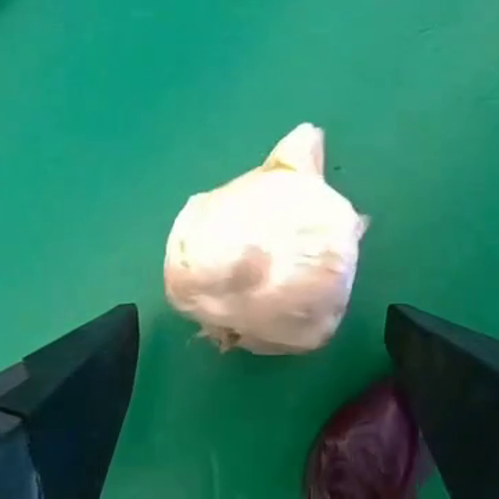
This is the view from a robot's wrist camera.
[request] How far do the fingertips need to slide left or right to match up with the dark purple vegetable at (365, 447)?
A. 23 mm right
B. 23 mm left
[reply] A. 23 mm right
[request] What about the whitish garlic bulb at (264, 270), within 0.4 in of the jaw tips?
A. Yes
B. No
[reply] B. No
